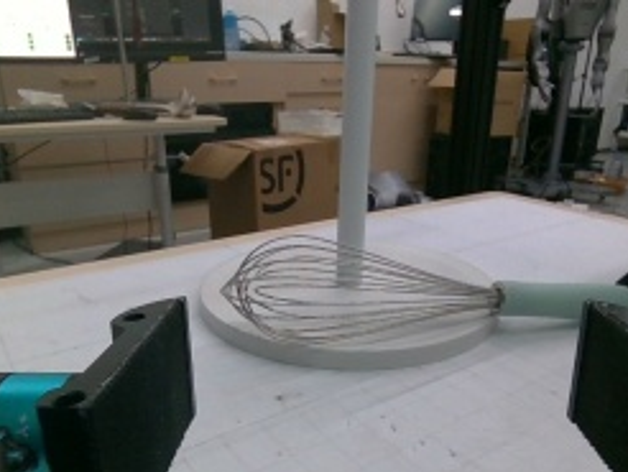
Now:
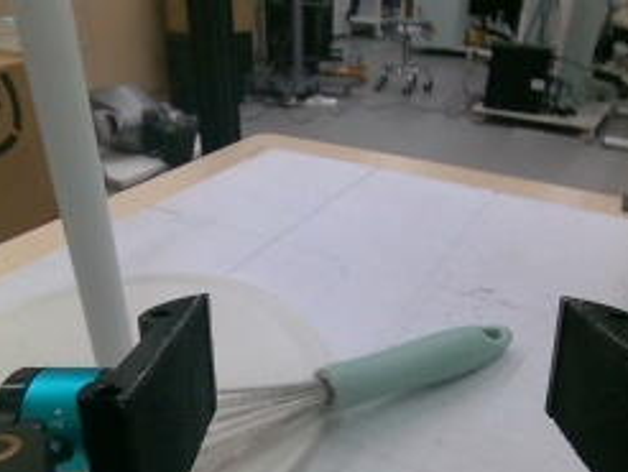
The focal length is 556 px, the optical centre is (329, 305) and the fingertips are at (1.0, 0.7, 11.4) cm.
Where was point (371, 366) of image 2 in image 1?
[538, 289]
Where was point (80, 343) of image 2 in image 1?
[326, 263]
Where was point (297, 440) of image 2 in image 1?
[468, 325]
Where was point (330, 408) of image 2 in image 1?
[498, 311]
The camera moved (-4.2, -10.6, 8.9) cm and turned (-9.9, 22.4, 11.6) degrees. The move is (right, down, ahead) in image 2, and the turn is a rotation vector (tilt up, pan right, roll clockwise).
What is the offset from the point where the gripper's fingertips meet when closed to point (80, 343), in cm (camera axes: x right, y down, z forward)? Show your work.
Same point in image 1: (326, 263)
Lens distortion: small
Without the rotation = (326, 263) rotated by (9.9, -22.4, -11.6) degrees = (73, 181)
Shift in y = 181 − 343 = -162 px
Pixels from centre = 181 − 305 = -124 px
Depth = (focal length × move down − pixels from centre × move ahead) / shift = (556 × (-10.6) − (-124) × 8.9) / (-162) = (-5893.6 − (-1103.6)) / (-162) = -4790 / (-162) = 29.6 cm
Right of the camera = (x − centre x) × depth / focal length = (80 − 329) × 29.6 / 556 = -13.3 cm
Down from the camera = (y − centre y) × depth / focal length = (343 − 305) × 29.6 / 556 = 2.0 cm
Offset = (right, down, depth) − fingertips = (-13.3, 2.0, 29.6) − (1.0, 0.7, 11.4) = (-14.3, 1.3, 18.2) cm
Would the fingertips close on that exact spot? no
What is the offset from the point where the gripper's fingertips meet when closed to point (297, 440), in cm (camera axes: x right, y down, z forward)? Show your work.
Same point in image 1: (468, 325)
Lens distortion: small
Without the rotation = (468, 325) rotated by (9.9, -22.4, -11.6) degrees = (240, 222)
Shift in y = 222 − 440 = -218 px
Pixels from centre = 222 − 305 = -83 px
Depth = (focal length × move down − pixels from centre × move ahead) / shift = (556 × (-10.6) − (-83) × 8.9) / (-218) = (-5893.6 − (-738.7)) / (-218) = -5154.9 / (-218) = 23.6 cm
Right of the camera = (x − centre x) × depth / focal length = (297 − 329) × 23.6 / 556 = -1.4 cm
Down from the camera = (y − centre y) × depth / focal length = (440 − 305) × 23.6 / 556 = 5.7 cm
Offset = (right, down, depth) − fingertips = (-1.4, 5.7, 23.6) − (1.0, 0.7, 11.4) = (-2.4, 5.0, 12.2) cm
Would the fingertips close on that exact spot? no
